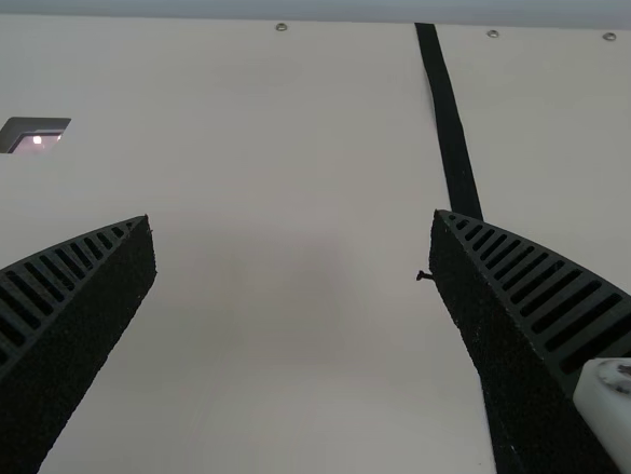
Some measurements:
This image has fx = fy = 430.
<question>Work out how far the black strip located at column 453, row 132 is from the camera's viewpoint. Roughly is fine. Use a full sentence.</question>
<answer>The camera's distance to the black strip located at column 453, row 132 comes out to 398 millimeters.</answer>
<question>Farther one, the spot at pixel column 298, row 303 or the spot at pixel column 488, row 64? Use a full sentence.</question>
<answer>Of the spot at pixel column 298, row 303 and the spot at pixel column 488, row 64, the camera is farther from the spot at pixel column 488, row 64.</answer>
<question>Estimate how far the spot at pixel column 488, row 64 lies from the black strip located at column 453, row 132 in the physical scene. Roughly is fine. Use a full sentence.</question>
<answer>The black strip located at column 453, row 132 and the spot at pixel column 488, row 64 sit about 131 millimeters from each other.</answer>
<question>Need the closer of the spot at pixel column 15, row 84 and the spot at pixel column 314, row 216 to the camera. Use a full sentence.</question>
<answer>Of the spot at pixel column 15, row 84 and the spot at pixel column 314, row 216, the camera is closer to the spot at pixel column 314, row 216.</answer>
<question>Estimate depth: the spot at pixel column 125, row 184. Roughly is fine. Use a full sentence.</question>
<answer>From the viewpoint of this photo, the spot at pixel column 125, row 184 is 364 millimeters away.</answer>
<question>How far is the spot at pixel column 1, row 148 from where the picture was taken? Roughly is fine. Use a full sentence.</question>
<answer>Seen from the camera, the spot at pixel column 1, row 148 lies at a depth of 391 millimeters.</answer>
